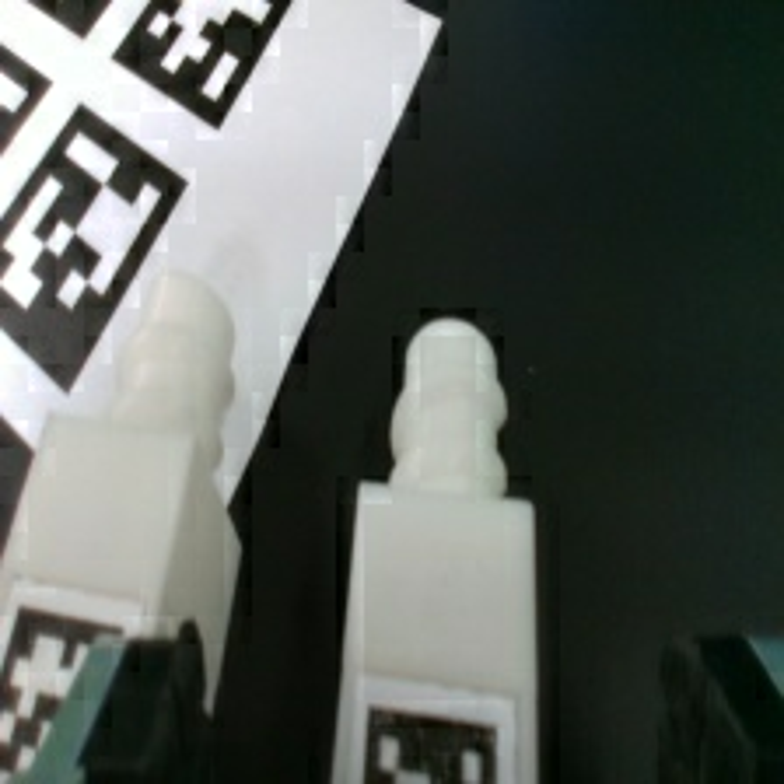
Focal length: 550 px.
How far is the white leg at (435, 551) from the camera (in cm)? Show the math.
Real span ≈ 2.9 cm
Endpoints: (351, 551), (533, 551)
Apparent span = 533 - 351 = 182 px
Distance from the camera = focal length * real span / apparent span = 550 * 2.9 / 182 = 8.8 cm
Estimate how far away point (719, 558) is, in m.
0.120
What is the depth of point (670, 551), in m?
0.121
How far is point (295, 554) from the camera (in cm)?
12.5
